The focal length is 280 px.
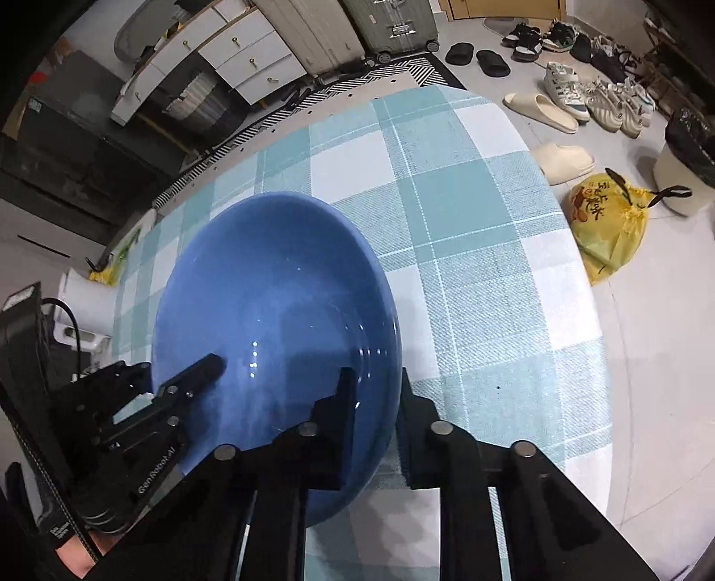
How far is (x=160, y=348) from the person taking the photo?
14.2 centimetres

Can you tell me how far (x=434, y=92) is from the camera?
0.208 meters

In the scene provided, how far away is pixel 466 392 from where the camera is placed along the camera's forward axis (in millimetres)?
151

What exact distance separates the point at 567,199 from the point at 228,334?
77.5cm

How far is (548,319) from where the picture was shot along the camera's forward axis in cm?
14.2

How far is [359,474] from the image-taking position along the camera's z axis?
8.7cm

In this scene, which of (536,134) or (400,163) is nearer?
(400,163)

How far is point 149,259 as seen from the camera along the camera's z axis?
323 millimetres

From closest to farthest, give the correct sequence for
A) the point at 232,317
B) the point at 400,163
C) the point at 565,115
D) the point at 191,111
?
the point at 232,317 < the point at 400,163 < the point at 565,115 < the point at 191,111

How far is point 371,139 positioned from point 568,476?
0.305 metres

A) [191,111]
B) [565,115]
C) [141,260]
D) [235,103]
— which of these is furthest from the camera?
[235,103]

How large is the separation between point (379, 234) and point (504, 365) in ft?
0.402

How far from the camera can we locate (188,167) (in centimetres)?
125.1

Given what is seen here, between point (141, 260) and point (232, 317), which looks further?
point (141, 260)

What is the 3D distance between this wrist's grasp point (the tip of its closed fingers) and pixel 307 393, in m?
0.057

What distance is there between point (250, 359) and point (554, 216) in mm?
234

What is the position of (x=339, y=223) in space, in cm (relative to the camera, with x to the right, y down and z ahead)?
(-1.3, -3.8, 11.6)

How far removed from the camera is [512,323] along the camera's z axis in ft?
0.491

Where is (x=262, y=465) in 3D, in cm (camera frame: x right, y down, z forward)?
(-3.0, 4.4, 6.3)

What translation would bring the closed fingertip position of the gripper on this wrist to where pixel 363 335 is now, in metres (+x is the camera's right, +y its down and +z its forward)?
(-0.005, -0.022, 0.018)

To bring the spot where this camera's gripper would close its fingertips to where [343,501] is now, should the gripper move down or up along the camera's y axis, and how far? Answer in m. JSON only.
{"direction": "down", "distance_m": 0.037}

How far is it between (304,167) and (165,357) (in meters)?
0.207

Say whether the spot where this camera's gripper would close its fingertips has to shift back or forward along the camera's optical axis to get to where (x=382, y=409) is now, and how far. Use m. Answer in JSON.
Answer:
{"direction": "back", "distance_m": 0.040}

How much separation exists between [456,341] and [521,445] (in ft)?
0.320

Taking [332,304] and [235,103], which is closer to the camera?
[332,304]

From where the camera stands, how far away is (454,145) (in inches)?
7.40

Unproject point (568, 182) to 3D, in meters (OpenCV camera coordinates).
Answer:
(0.535, -0.342, 0.539)
